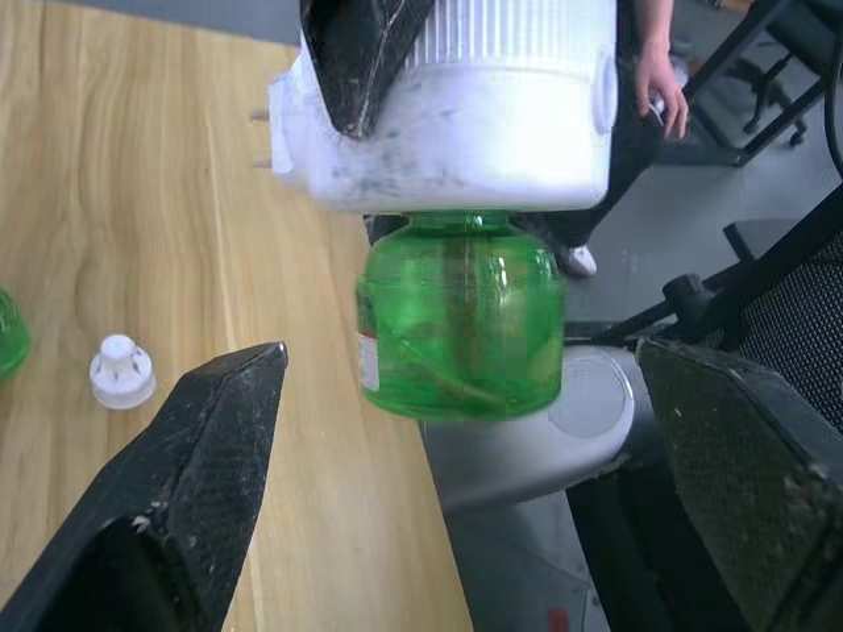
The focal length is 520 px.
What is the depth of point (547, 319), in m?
0.103
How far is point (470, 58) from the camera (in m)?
0.078
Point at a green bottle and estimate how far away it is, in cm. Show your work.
Position in the image: (461, 316)
Endpoints: (358, 316), (563, 316)
Apparent size = 563 - 358 = 205 px
True size ≈ 4.1 cm
Depth = focal length · true size / apparent size = 520 · 4.1 / 205 = 10.4 cm
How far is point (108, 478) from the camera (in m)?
0.061
